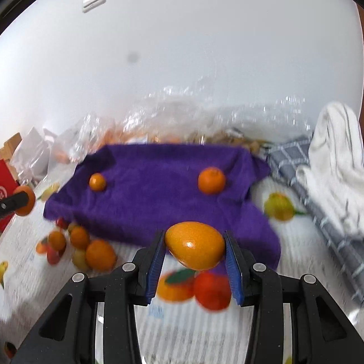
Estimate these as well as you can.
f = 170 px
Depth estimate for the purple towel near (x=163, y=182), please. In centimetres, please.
Approximately 30.2 centimetres.
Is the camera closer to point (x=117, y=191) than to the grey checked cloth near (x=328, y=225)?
No
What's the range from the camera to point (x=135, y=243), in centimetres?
20.6 centimetres from the camera.
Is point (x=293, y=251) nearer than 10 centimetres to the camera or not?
No
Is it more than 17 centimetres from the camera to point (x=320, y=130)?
Yes
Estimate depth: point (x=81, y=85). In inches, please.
Close to 16.8 inches.
